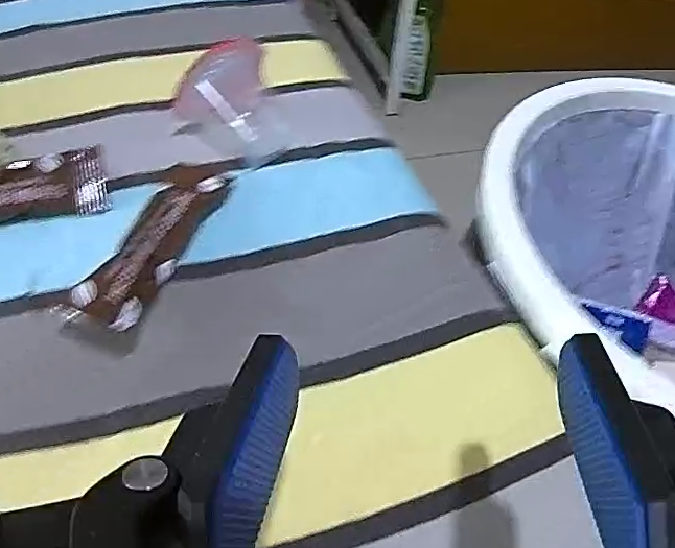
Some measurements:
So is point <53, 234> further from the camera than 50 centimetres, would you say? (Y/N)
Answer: N
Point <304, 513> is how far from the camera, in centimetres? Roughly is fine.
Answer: 16 centimetres or so.
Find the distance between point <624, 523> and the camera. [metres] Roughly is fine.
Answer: It's about 0.08 metres away.
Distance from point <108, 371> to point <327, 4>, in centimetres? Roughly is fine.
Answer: Roughly 141 centimetres in a straight line.
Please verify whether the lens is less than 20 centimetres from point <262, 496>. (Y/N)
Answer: Y
